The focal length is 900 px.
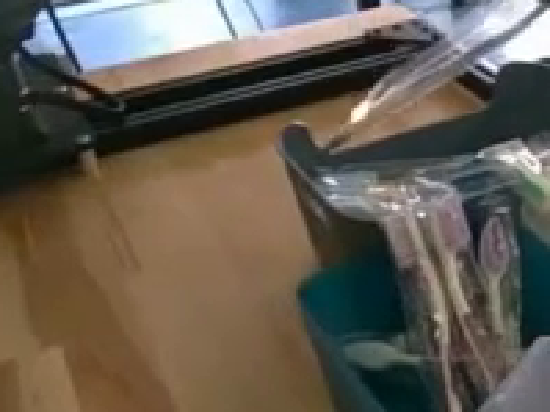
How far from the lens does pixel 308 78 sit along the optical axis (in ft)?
2.622

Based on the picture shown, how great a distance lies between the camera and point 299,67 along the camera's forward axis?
0.840 meters

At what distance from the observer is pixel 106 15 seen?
12.310ft

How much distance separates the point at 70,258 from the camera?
2.072 ft

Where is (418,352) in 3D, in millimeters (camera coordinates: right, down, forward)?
(68, 69, 421)

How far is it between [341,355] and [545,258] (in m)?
0.120

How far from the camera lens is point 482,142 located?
2.042ft

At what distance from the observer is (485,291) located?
43.5 centimetres

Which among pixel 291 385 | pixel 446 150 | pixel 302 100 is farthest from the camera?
pixel 302 100

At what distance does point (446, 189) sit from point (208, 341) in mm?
169

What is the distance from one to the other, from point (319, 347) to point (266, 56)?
0.466m

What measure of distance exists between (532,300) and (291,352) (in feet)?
0.461

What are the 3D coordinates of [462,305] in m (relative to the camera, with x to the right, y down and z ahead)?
(0.089, 0.048, 0.421)

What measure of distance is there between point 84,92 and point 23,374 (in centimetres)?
31.6

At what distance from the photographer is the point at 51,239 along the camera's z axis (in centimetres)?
65.6

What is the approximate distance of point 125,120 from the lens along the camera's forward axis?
76.6 cm

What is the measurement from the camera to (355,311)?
0.463 meters

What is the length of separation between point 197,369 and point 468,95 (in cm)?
37.4

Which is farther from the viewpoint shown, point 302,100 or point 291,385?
point 302,100

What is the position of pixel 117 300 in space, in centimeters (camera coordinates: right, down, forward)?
(-9.0, 5.7, 58.3)

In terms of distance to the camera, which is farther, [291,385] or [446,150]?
[446,150]

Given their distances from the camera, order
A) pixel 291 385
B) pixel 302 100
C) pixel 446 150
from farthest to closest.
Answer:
pixel 302 100 → pixel 446 150 → pixel 291 385
